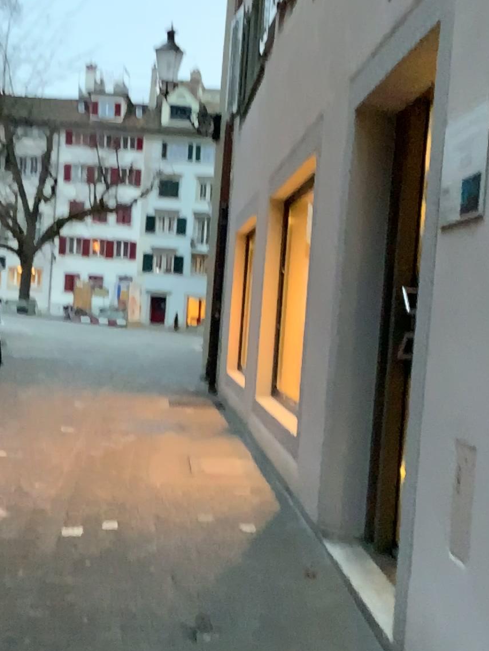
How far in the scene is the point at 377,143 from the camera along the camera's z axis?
14.5 feet

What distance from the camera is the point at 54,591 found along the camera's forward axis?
349 centimetres

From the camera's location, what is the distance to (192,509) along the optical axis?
4768 millimetres

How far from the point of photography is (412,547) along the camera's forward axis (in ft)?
9.42

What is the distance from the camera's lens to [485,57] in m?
2.50

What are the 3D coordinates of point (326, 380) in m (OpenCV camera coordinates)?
(0.40, 0.27, 4.46)

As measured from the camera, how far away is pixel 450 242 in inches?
105

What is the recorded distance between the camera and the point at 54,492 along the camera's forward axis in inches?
186

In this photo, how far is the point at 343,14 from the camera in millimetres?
4626

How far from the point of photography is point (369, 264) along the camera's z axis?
4.34m

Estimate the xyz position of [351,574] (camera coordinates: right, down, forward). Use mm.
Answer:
(436, 1011, 3725)
